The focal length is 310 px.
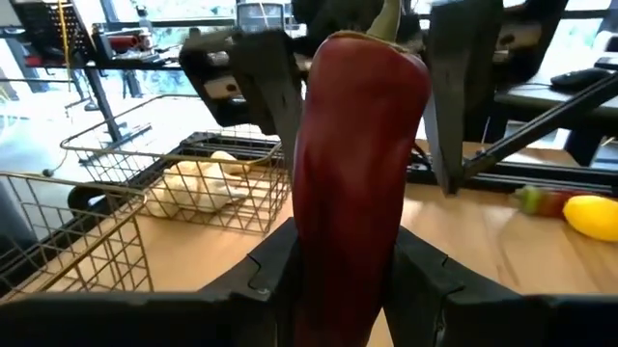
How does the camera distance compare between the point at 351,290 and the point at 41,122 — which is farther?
the point at 41,122

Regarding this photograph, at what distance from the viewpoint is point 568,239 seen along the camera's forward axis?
15.15 inches

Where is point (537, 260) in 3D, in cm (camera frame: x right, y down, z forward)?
(26.1, 9.7, 35.8)

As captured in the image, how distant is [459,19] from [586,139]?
2.298 ft

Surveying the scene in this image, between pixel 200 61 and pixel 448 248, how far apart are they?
0.350 metres

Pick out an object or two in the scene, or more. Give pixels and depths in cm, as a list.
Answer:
- red pepper (352, 173): 8.0 cm

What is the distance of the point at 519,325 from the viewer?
0.131 ft

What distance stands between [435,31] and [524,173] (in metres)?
0.471

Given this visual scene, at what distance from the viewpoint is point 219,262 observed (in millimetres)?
375

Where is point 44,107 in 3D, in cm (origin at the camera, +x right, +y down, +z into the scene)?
(-277.5, -72.4, 321.5)

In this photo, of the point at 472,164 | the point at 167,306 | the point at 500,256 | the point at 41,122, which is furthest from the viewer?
the point at 41,122

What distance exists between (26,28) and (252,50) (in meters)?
2.533

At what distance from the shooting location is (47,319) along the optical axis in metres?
0.036

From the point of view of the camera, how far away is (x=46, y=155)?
8.266 ft

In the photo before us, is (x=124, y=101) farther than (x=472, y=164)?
Yes

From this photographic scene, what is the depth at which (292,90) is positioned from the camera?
5.52 inches

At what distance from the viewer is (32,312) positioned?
3.5 centimetres

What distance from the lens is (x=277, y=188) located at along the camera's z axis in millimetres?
506
